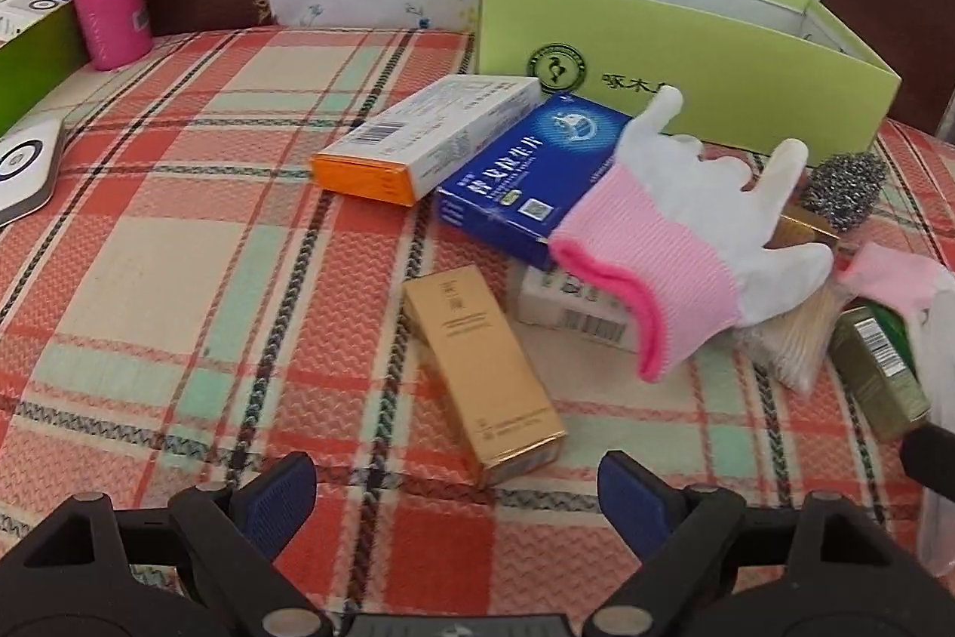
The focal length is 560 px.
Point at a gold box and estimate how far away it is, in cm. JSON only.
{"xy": [481, 375], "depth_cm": 18.6}
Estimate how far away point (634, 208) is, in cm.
19.5
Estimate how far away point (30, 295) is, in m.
0.223
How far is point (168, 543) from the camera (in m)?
0.085
